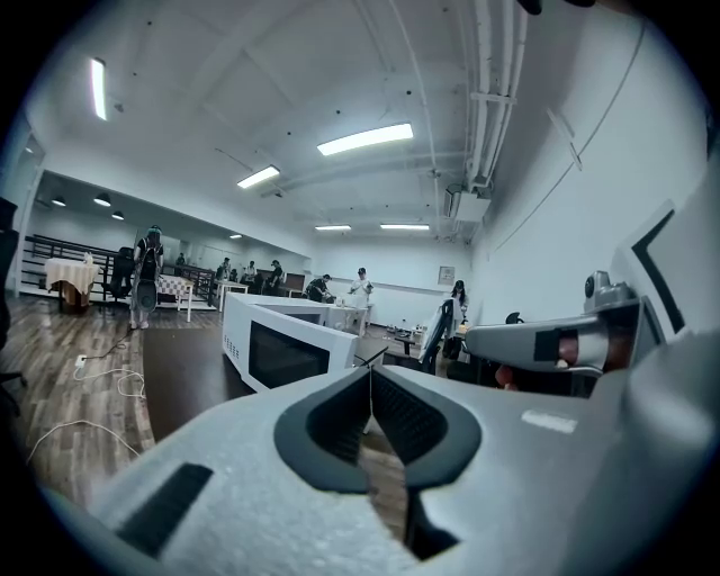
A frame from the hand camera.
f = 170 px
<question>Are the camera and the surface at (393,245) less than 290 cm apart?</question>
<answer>No</answer>
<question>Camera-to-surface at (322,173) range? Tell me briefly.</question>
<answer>Roughly 318 cm.</answer>
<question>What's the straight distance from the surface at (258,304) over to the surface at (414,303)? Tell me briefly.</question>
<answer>Close to 499 cm.</answer>
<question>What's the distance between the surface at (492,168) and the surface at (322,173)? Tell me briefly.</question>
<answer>Approximately 310 cm.</answer>
